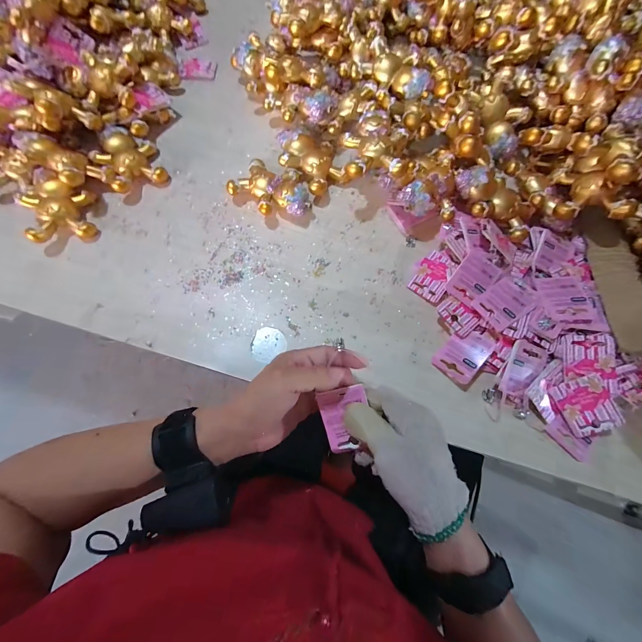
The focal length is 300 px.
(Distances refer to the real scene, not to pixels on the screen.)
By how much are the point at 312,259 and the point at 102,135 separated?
35.2 centimetres

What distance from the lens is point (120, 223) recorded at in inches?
16.76

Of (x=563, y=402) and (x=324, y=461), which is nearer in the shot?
(x=563, y=402)

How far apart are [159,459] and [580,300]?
0.462m

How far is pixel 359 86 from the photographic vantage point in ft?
1.544

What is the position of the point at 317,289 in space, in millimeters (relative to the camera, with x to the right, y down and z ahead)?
(-4, -42, 394)

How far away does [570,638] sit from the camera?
108.7 centimetres

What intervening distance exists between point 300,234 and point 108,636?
40.0 centimetres

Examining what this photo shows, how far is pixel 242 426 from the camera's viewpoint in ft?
0.828

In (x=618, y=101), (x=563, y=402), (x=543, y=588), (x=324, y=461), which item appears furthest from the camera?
(x=543, y=588)

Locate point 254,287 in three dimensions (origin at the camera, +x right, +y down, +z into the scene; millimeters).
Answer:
(-87, -43, 394)

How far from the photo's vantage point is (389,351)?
36.9 centimetres

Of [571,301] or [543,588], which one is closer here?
[571,301]

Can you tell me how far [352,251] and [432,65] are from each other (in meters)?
0.335

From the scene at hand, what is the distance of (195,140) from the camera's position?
475mm

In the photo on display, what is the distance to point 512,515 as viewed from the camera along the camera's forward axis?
126.5 centimetres

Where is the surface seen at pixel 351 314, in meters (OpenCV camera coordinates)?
(0.038, -0.008, 0.382)

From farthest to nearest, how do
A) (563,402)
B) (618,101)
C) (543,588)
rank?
(543,588) → (618,101) → (563,402)

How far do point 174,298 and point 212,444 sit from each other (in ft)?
0.699

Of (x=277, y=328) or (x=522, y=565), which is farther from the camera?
(x=522, y=565)

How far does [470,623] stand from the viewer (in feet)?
0.775

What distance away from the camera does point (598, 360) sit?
0.333 m

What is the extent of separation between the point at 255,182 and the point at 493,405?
41.3 centimetres
